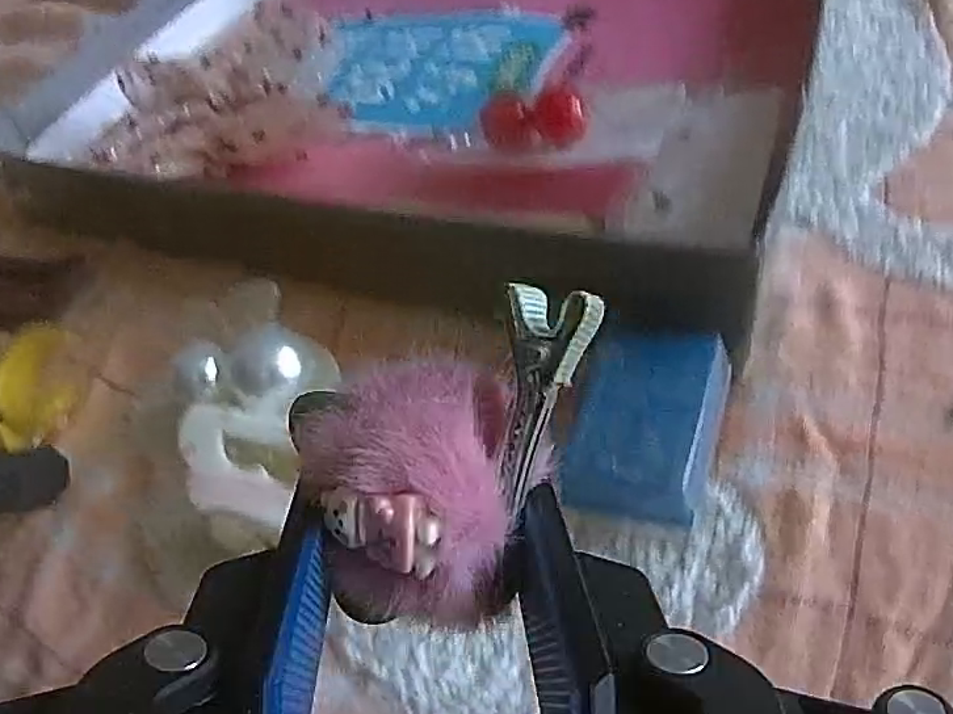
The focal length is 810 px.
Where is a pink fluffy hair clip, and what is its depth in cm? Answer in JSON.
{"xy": [419, 458], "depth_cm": 9.9}
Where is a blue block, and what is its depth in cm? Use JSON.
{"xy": [638, 458], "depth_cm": 16.3}
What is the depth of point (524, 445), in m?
0.110
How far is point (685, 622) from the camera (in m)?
0.157
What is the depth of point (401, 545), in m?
0.094
